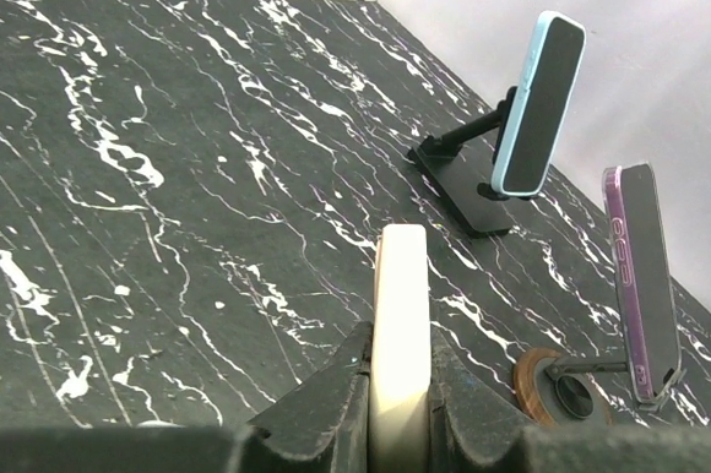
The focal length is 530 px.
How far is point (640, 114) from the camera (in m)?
0.692
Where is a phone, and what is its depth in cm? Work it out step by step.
Location: (530, 129)
Edge pixels: (510, 195), (565, 17)
Span in pixels = √((565 - 510)² + (195 - 17)²) = 186 px
True span ≈ 15.0 cm
Distance from the camera = focal length × true span / span in pixels = 530 × 15.0 / 186 = 42.7 cm
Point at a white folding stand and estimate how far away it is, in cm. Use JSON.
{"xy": [400, 359], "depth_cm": 10.6}
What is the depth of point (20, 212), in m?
0.261
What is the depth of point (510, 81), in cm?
75.3
